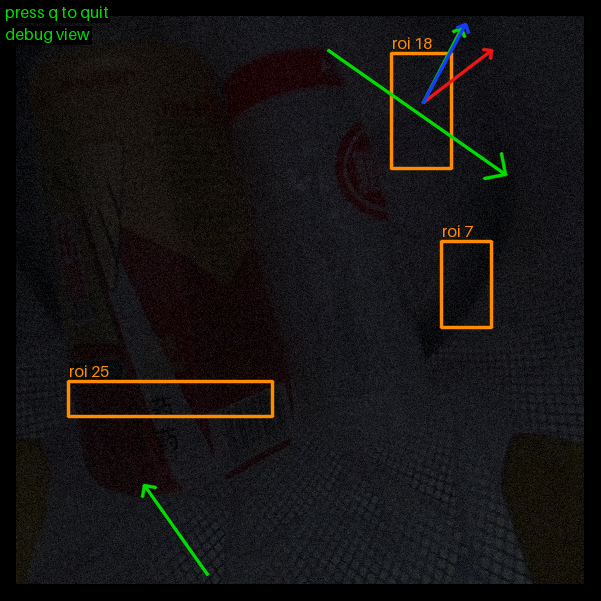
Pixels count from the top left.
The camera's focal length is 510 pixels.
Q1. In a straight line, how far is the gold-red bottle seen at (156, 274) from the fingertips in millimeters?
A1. 75

